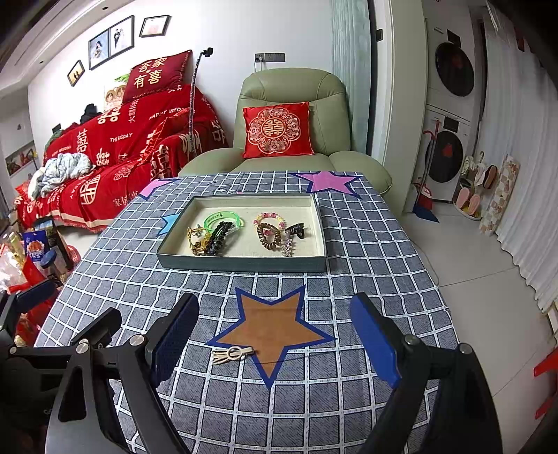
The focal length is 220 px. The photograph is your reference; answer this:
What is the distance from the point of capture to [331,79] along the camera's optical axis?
1141mm

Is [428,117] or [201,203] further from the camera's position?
[428,117]

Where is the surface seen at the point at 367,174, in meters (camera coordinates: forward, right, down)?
(0.815, 0.395, -0.268)

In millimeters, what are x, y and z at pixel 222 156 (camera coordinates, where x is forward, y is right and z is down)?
(1054, -267, -430)

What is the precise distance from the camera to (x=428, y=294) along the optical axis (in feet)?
0.930

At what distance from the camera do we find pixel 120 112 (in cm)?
134.8

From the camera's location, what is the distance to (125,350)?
64 millimetres

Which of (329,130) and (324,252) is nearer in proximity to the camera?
(324,252)

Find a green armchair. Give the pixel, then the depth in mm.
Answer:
[330,125], 1193 mm

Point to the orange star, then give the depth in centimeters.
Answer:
(272,326), 27.0 centimeters

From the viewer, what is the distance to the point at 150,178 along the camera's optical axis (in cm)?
105.3

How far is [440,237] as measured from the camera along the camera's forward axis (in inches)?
49.52

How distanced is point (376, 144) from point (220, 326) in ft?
4.711

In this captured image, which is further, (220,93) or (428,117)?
(220,93)

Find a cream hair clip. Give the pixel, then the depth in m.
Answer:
(231, 354), 0.236 m

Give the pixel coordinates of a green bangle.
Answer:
(222, 216)

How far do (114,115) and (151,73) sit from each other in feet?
1.786

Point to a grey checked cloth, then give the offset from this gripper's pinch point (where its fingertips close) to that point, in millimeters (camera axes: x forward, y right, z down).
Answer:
(313, 402), offset (58, 44, 147)

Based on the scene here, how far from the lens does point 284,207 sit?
502 mm

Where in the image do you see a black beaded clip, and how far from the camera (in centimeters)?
[217, 239], 38.4 centimeters

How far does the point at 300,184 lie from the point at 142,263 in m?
0.464

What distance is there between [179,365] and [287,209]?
0.390 m

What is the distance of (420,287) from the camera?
11.73 inches
